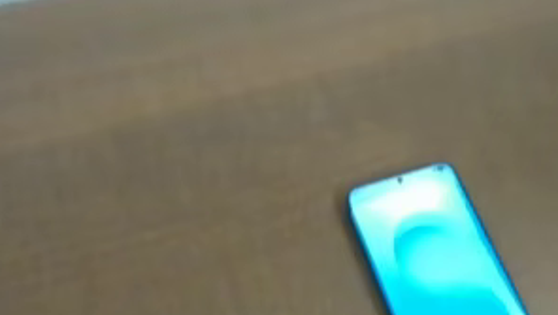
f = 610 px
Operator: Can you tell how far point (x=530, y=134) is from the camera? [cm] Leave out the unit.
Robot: 41.9
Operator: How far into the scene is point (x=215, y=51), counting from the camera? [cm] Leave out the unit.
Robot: 45.4
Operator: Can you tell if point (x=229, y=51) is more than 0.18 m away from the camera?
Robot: Yes
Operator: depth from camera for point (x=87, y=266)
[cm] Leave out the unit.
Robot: 36.8
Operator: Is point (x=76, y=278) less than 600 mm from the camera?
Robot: Yes
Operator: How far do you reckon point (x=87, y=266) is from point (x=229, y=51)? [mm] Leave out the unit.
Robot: 181
